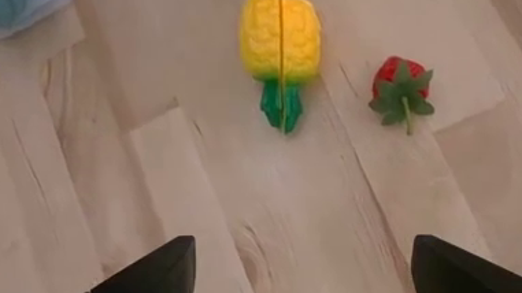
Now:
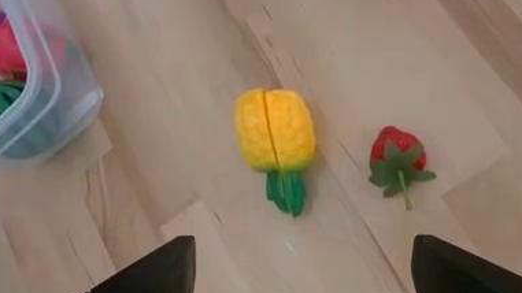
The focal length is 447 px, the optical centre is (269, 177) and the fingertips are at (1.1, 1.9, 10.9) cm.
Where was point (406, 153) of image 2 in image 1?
[416, 78]
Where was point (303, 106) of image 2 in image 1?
[314, 15]
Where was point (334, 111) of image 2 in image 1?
[336, 28]
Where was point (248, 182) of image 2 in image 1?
[237, 95]
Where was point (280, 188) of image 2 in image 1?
[278, 97]
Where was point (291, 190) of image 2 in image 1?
[288, 103]
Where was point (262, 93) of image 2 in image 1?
out of view
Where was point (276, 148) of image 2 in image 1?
[283, 53]
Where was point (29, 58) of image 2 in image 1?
out of view
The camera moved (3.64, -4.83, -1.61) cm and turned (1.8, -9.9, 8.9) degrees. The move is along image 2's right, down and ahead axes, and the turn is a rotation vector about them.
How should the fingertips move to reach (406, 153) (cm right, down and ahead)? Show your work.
In image 1: (416, 78)
Lens distortion: small
Without the rotation = (416, 78) rotated by (-1.8, 9.9, -8.9) degrees = (488, 57)
Shift in y = 57 - 153 = -96 px
Pixels from centre = 57 - 177 = -120 px
Depth = (focal length * move down - pixels from centre * move ahead) / shift = (447 * (-4.83) - (-120) * (-1.61)) / (-96) = (-2159.01 - 193.2) / (-96) = -2352.21 / (-96) = 24.5 cm
Right of the camera = (x - centre x) * depth / focal length = (406 - 269) * 24.5 / 447 = 7.5 cm
Down from the camera = (y - centre y) * depth / focal length = (153 - 177) * 24.5 / 447 = -1.3 cm
From the fingertips = (right, down, depth) - fingertips = (7.5, -1.3, 24.5) - (1.1, 1.9, 10.9) = (6.4, -3.2, 13.6) cm
Is that point where the fingertips would close? no
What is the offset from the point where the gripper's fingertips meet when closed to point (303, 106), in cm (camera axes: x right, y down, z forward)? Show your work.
In image 1: (314, 15)
Lens distortion: small
Without the rotation = (314, 15) rotated by (-1.8, 9.9, -8.9) degrees = (368, 15)
Shift in y = 15 - 106 = -91 px
Pixels from centre = 15 - 177 = -162 px
Depth = (focal length * move down - pixels from centre * move ahead) / shift = (447 * (-4.83) - (-162) * (-1.61)) / (-91) = (-2159.01 - 260.82) / (-91) = -2419.83 / (-91) = 26.6 cm
Right of the camera = (x - centre x) * depth / focal length = (303 - 269) * 26.6 / 447 = 2.0 cm
Down from the camera = (y - centre y) * depth / focal length = (106 - 177) * 26.6 / 447 = -4.2 cm
From the fingertips = (right, down, depth) - fingertips = (2.0, -4.2, 26.6) - (1.1, 1.9, 10.9) = (0.9, -6.1, 15.7) cm
Is that point where the fingertips would close? no
